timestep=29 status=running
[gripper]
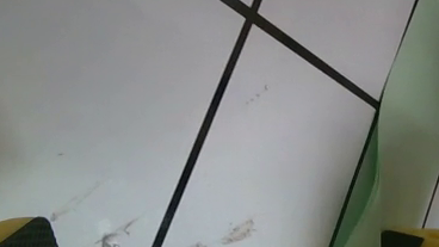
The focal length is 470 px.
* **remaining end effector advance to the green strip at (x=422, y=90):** 6 in
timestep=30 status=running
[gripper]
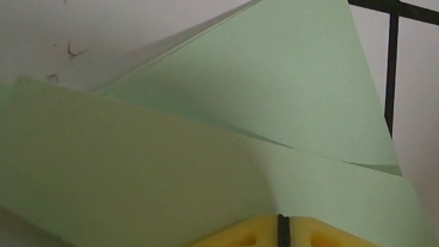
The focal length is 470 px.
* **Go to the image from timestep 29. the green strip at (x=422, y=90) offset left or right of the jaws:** 3 in to the right
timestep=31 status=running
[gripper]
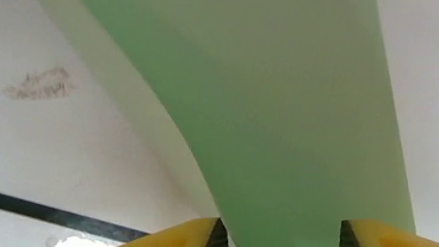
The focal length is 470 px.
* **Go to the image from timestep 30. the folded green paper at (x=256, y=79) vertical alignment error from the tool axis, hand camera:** 1 in up
